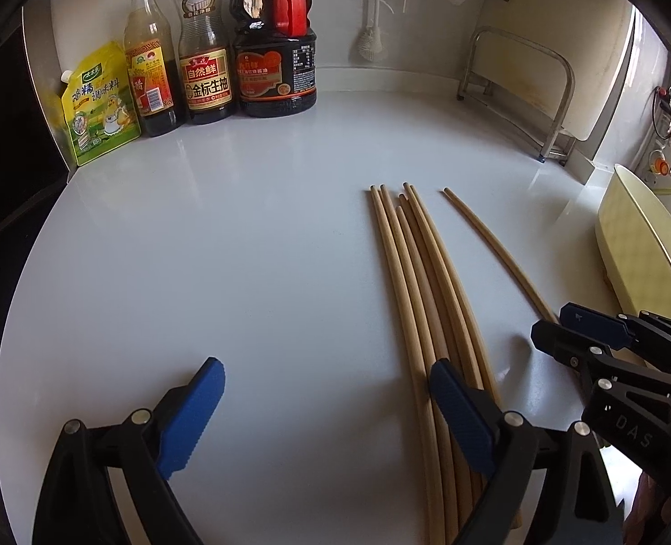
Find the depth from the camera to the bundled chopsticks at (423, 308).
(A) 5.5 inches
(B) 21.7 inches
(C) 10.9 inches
(A)
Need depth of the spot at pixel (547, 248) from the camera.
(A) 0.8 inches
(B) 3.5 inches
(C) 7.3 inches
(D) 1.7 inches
(C)
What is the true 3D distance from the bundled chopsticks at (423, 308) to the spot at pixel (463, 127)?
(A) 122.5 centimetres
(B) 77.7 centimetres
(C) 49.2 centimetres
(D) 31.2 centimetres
(D)
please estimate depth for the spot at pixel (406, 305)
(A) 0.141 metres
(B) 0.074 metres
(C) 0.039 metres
(A)
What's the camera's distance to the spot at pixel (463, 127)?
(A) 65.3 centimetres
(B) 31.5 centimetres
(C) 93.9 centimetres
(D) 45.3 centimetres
(B)
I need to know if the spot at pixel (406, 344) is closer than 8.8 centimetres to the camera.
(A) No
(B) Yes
(A)
